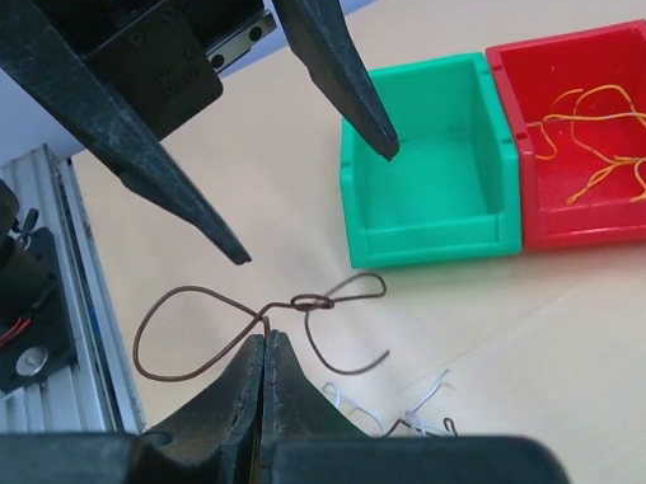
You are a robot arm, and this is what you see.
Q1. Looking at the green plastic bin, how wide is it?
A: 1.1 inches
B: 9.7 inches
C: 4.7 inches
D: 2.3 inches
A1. C

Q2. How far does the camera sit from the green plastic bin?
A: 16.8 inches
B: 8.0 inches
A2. A

